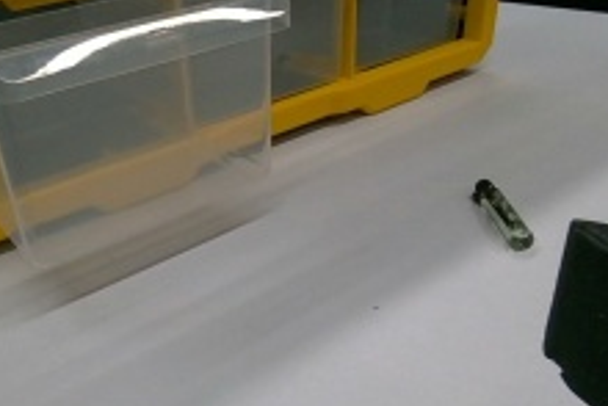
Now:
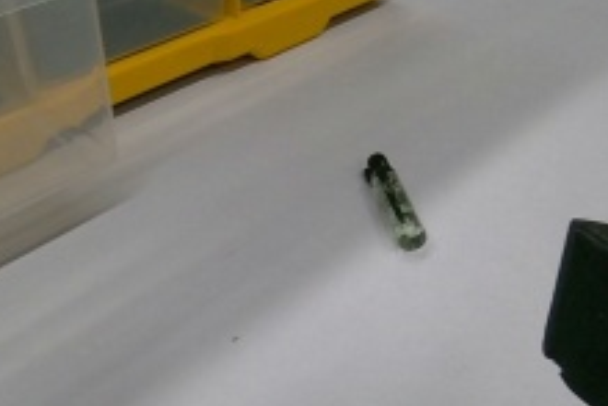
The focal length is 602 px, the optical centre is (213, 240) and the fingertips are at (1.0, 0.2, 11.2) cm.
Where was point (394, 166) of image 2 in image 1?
[500, 188]
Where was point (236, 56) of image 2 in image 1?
[349, 110]
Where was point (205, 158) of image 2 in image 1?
[332, 185]
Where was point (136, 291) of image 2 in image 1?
[284, 277]
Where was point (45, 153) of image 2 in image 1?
[199, 177]
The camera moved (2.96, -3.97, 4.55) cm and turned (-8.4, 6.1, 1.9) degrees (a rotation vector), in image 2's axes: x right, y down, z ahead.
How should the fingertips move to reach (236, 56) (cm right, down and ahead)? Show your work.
Same point in image 1: (349, 110)
Lens distortion: small
Corrected for the turn = (349, 110) rotated by (8.4, -6.1, -1.9) degrees = (281, 14)
Disparity in x = 281 - 236 = 45 px
Pixels from centre = 281 - 213 = 68 px
Depth = (focal length * move right - pixels from centre * move ahead) / disparity = (602 * 2.96 - 68 * 4.55) / 45 = (1781.92 - 309.4) / 45 = 1472.52 / 45 = 32.7 cm
Right of the camera = (x - centre x) * depth / focal length = (236 - 213) * 32.7 / 602 = 1.2 cm
Down from the camera = (y - centre y) * depth / focal length = (56 - 240) * 32.7 / 602 = -10.0 cm
Offset = (right, down, depth) - fingertips = (1.2, -10.0, 32.7) - (1.0, 0.2, 11.2) = (0.2, -10.2, 21.5) cm
Would the fingertips close on that exact spot? no
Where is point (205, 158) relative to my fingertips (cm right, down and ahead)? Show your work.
Same point in image 1: (332, 185)
Lens distortion: small
Corrected for the turn = (332, 185) rotated by (8.4, -6.1, -1.9) degrees = (265, 93)
Disparity in y = 93 - 158 = -65 px
Pixels from centre = 93 - 240 = -147 px
Depth = (focal length * move down - pixels from centre * move ahead) / disparity = (602 * (-3.97) - (-147) * 4.55) / (-65) = (-2389.94 - (-668.85)) / (-65) = -1721.09 / (-65) = 26.5 cm
Right of the camera = (x - centre x) * depth / focal length = (205 - 213) * 26.5 / 602 = -0.4 cm
Down from the camera = (y - centre y) * depth / focal length = (158 - 240) * 26.5 / 602 = -3.6 cm
Offset = (right, down, depth) - fingertips = (-0.4, -3.6, 26.5) - (1.0, 0.2, 11.2) = (-1.4, -3.8, 15.3) cm
Would the fingertips close on that exact spot? no
